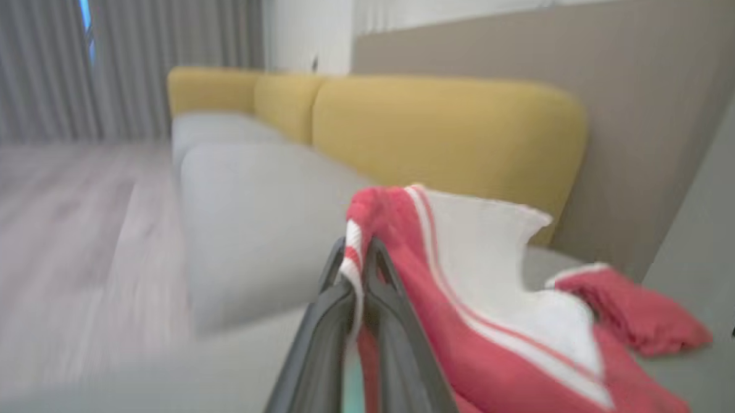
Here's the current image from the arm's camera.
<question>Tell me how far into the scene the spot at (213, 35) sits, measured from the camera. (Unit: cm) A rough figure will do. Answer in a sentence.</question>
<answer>It's 287 centimeters away.</answer>
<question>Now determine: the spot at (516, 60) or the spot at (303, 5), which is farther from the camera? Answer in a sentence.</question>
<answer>The spot at (303, 5), it's more distant.</answer>
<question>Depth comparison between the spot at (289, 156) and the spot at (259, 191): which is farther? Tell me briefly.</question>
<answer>The spot at (289, 156), by depth.</answer>
